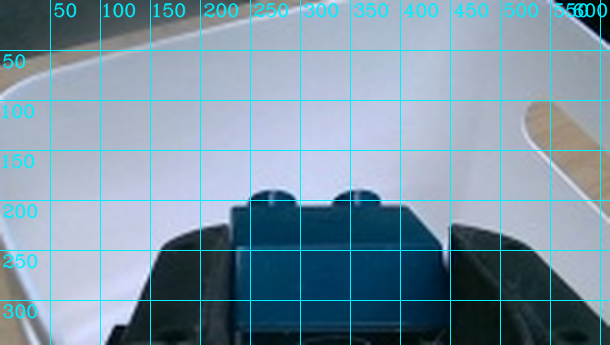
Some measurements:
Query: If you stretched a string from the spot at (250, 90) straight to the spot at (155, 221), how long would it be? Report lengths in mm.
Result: 73
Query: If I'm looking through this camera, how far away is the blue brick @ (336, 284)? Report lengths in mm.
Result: 99
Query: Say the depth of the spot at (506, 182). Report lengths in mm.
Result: 378
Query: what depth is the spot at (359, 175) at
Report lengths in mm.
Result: 396
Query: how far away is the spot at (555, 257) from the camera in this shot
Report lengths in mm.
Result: 362
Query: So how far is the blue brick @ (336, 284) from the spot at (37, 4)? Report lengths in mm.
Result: 1508
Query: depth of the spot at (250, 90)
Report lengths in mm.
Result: 296
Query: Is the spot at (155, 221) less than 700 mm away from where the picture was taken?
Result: Yes
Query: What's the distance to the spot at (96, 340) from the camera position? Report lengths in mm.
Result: 319
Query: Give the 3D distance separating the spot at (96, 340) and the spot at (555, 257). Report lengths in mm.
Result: 229
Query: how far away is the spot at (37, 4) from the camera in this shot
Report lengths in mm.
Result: 1457
